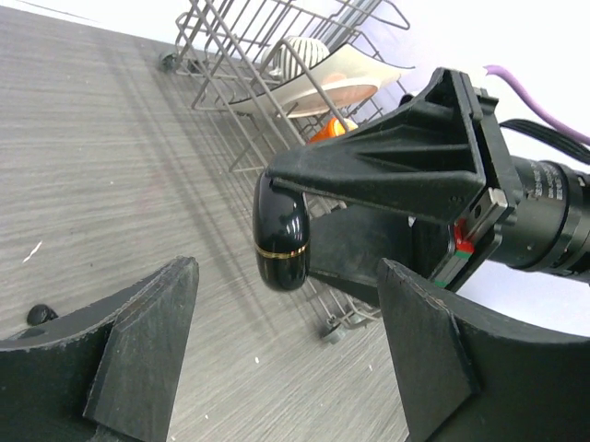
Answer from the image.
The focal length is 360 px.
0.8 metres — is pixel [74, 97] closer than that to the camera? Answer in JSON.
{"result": true}
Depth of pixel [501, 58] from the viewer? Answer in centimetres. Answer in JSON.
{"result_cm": 67.3}
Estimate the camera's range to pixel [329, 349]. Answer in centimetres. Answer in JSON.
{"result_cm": 46.8}
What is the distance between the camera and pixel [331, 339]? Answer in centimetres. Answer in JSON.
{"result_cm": 45.5}
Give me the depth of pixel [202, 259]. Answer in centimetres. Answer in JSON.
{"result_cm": 41.9}
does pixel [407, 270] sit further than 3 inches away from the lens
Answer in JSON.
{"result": true}
